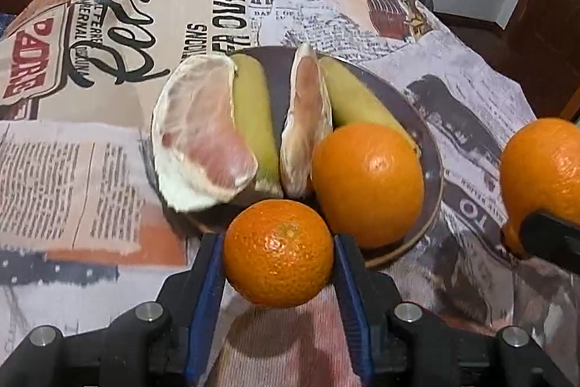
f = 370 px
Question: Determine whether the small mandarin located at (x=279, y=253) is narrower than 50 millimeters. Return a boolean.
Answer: True

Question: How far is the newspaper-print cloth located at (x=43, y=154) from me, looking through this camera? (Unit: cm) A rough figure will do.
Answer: 19 centimeters, roughly.

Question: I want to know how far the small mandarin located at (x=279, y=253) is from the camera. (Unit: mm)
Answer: The small mandarin located at (x=279, y=253) sits about 103 millimeters away.

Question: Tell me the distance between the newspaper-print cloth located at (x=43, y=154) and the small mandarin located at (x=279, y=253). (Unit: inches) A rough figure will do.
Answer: Somewhere around 7 inches.

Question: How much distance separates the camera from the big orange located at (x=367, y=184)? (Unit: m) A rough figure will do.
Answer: That's 0.16 meters.

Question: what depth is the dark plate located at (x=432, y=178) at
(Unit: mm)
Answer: I'd estimate 234 millimeters.

